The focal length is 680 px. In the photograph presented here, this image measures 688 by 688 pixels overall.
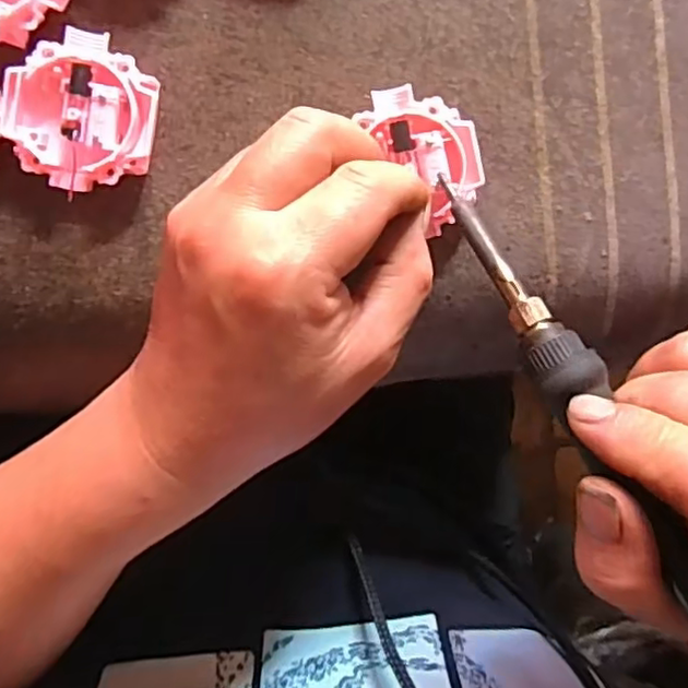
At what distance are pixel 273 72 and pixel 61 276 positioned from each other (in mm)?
111

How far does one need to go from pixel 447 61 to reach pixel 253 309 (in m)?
0.130

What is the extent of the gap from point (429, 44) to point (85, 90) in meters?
0.127

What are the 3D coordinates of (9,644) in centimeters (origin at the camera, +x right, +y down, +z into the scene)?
(-11.6, 10.2, 26.8)

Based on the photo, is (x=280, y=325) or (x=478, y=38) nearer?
(x=280, y=325)

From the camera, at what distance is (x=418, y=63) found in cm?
24.8

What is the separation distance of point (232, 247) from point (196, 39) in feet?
0.352

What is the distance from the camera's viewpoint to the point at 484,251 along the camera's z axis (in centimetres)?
22.5

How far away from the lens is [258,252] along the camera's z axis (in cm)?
18.8

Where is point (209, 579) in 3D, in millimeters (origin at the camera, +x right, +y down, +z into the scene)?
(-65, 112, 367)

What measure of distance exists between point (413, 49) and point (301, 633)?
260 mm

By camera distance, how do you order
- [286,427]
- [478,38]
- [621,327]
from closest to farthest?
[286,427] → [478,38] → [621,327]

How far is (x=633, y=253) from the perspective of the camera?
25.9cm

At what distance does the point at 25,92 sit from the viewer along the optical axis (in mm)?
240

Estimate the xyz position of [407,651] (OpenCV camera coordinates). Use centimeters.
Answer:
(3.0, 13.0, 32.1)

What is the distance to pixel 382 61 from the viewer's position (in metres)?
0.247

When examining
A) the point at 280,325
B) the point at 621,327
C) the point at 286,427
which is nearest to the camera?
the point at 280,325

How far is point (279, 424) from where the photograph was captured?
0.216 m

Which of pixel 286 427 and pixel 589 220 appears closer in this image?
pixel 286 427

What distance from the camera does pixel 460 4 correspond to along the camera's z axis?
0.796 ft

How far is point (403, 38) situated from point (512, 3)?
44 millimetres

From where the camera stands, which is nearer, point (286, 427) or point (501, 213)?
point (286, 427)

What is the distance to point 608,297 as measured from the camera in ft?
0.878
